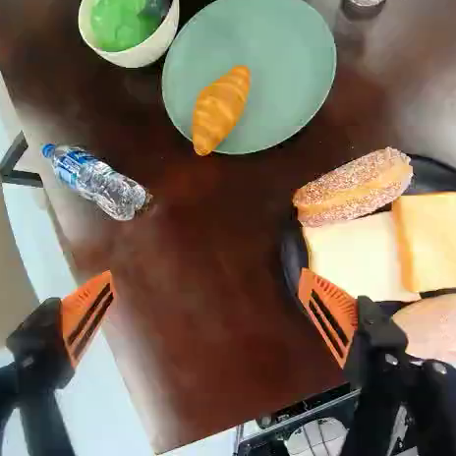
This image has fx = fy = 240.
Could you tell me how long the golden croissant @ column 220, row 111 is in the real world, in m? 0.13
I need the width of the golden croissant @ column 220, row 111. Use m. 0.06
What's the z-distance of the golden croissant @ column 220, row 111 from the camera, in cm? 32
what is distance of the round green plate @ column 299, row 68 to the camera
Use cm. 34
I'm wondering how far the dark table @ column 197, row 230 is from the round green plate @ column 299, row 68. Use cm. 28
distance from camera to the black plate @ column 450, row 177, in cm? 28
